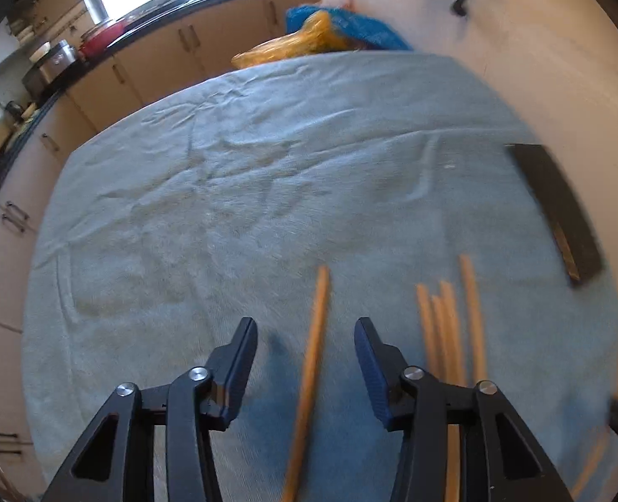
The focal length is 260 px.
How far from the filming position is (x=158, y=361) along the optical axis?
0.472 feet

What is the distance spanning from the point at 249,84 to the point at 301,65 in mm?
77

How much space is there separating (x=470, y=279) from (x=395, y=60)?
324 millimetres

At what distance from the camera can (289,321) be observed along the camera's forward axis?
0.496 ft

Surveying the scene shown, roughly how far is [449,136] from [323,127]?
0.12 metres

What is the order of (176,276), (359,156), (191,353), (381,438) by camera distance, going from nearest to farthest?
1. (381,438)
2. (191,353)
3. (176,276)
4. (359,156)

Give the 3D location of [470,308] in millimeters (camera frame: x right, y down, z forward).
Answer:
(107, 37, 142)

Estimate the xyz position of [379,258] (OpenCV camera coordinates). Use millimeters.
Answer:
(46, 5, 163)

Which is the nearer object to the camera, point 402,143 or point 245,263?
point 245,263

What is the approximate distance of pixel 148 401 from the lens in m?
0.06

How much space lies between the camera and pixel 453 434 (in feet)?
0.35

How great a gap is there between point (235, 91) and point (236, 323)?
27.4cm

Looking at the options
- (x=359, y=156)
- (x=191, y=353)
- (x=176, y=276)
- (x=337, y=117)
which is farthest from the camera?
(x=337, y=117)

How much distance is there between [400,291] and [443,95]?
10.07 inches

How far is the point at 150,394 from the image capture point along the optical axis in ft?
0.21

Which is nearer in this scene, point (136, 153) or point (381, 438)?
point (381, 438)

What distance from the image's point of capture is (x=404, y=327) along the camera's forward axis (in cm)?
14.4

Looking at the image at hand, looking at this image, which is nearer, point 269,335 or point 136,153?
point 269,335

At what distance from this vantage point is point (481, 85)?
0.844 feet

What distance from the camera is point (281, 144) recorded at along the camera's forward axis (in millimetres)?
213

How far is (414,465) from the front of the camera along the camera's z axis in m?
0.04

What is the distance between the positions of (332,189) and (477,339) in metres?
0.15

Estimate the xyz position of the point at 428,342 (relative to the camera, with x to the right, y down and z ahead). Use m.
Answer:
(0.072, 0.055, 0.137)
